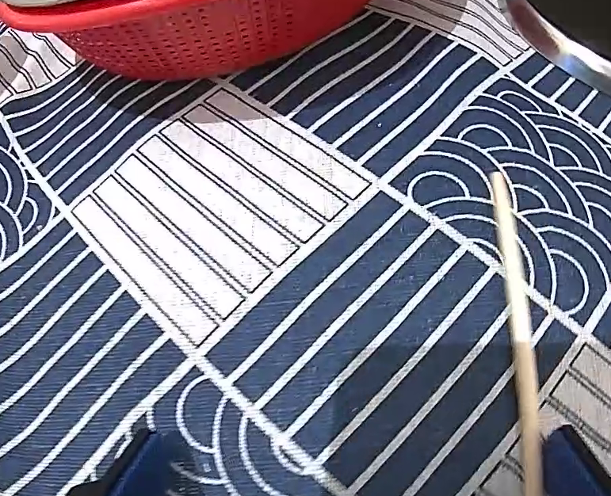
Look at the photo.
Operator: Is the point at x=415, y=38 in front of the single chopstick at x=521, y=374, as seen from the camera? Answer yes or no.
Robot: no
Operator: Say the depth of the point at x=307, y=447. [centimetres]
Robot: ~11.3cm
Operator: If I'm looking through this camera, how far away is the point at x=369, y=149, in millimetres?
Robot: ~154mm
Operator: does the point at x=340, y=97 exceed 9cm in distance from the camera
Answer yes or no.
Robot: yes
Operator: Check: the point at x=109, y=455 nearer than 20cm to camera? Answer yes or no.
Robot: yes
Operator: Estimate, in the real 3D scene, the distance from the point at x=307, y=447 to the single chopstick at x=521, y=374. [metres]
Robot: ~0.058m
